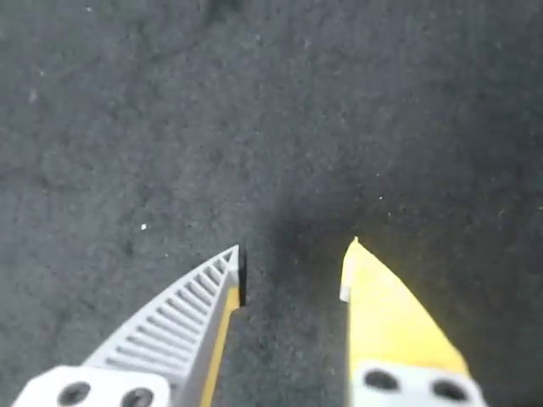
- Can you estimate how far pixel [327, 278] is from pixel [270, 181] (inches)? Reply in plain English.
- That's roughly 1.6 in.
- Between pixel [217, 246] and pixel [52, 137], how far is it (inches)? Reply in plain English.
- Straight line: 2.9 in.
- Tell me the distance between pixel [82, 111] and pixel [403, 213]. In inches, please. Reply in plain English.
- About 4.7 in apart.
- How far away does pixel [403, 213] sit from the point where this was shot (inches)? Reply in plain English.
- 5.2 in from the camera.
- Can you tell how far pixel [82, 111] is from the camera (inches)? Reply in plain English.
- About 5.6 in from the camera.
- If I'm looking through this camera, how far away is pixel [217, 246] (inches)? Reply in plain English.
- Somewhere near 5.5 in.
